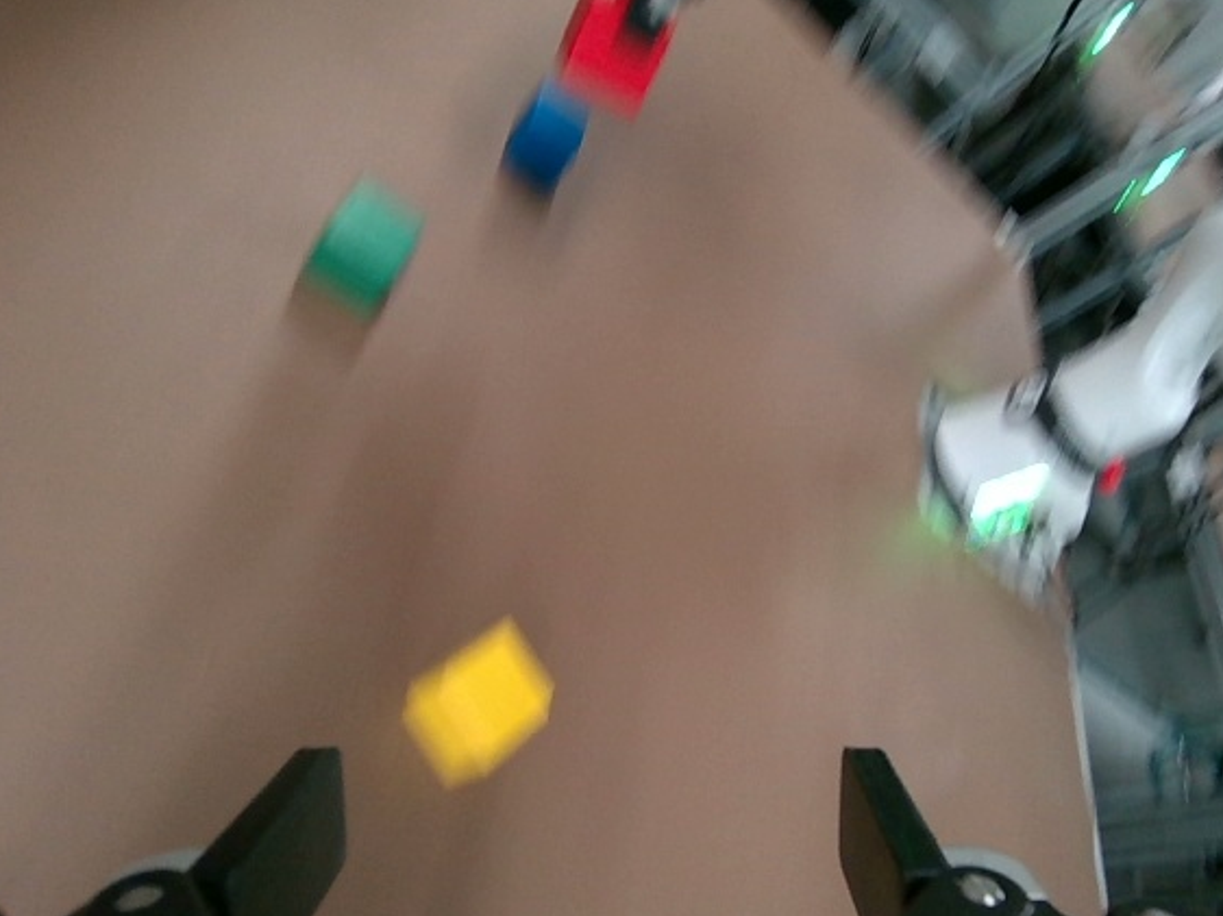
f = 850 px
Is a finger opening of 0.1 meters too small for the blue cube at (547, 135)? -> no
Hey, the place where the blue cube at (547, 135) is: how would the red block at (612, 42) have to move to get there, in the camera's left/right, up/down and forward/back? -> left: 0.059 meters, down: 0.014 meters and forward: 0.131 meters
